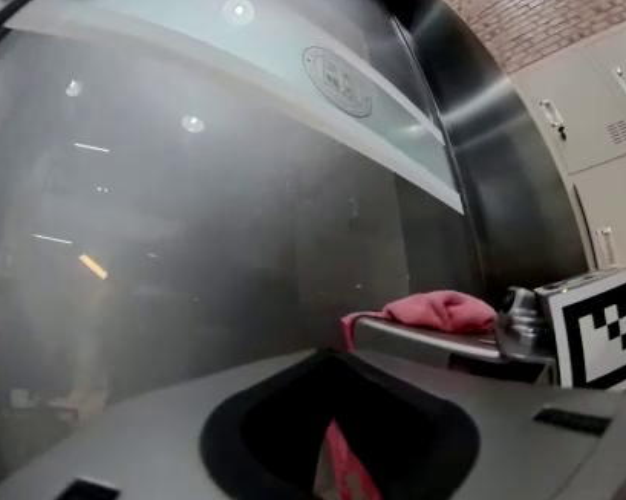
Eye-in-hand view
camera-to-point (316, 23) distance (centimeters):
26.5
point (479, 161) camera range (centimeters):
47.8
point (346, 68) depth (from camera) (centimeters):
28.0
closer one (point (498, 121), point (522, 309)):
point (522, 309)
